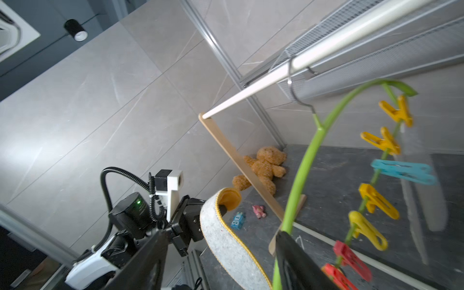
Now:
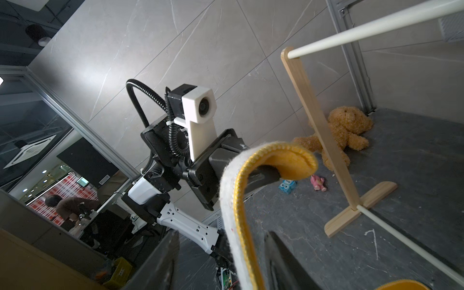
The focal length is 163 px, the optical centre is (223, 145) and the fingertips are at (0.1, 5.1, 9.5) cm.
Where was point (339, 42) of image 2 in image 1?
[229, 104]
